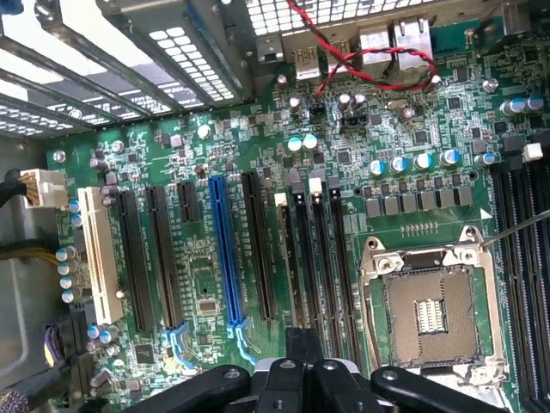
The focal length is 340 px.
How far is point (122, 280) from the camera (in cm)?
22.2
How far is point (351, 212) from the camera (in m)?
0.205
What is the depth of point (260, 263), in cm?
20.3
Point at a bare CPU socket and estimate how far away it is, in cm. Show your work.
Location: (430, 313)
Edge pixels: (426, 270), (436, 365)
Apparent span = √((436 - 426)² + (365 - 270)²) = 96 px
Real span ≈ 5.7 cm
Depth = focal length · real span / apparent span = 340 · 5.7 / 96 = 20.2 cm
